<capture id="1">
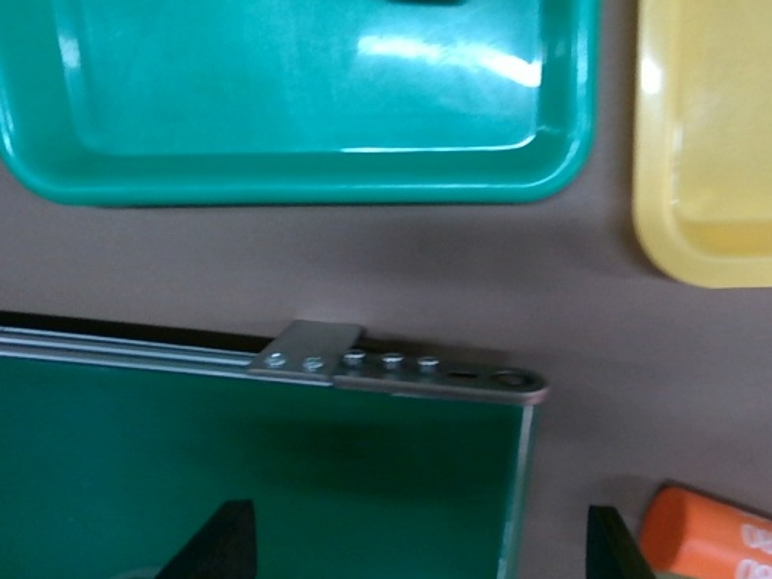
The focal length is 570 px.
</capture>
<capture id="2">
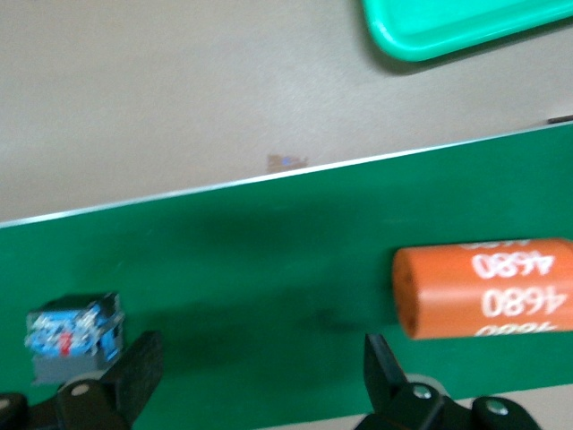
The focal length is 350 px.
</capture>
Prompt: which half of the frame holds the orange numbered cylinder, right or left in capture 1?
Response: right

